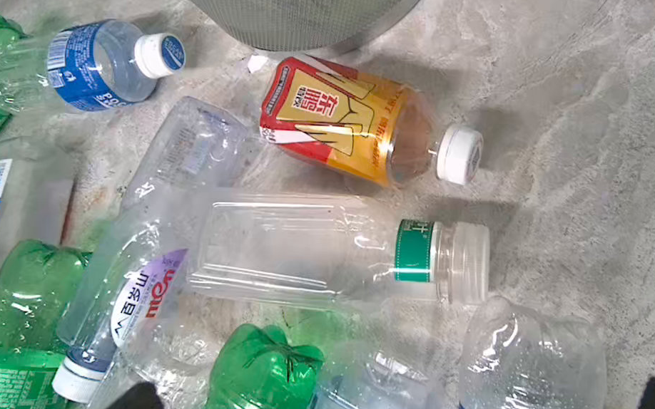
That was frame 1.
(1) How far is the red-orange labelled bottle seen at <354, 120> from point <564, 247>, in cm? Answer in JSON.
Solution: {"result_cm": 13.4}
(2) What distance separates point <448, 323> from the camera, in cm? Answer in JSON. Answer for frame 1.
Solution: {"result_cm": 27.9}
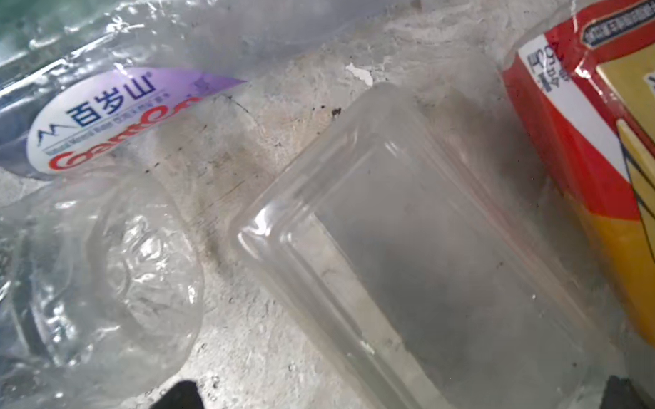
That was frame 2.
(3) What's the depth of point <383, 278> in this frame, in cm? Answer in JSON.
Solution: {"result_cm": 11.7}
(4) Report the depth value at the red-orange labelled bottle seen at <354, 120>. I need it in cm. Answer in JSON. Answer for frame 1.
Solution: {"result_cm": 26.8}
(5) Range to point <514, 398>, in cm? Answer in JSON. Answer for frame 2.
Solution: {"result_cm": 12.0}
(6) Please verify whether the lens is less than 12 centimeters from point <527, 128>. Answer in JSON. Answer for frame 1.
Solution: {"result": false}
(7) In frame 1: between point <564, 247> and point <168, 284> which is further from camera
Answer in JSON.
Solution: {"result": "point <168, 284>"}
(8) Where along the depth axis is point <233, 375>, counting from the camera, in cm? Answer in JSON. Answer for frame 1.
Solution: {"result_cm": 26.6}
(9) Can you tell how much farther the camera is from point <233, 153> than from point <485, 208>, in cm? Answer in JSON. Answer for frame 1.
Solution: {"result_cm": 7.7}
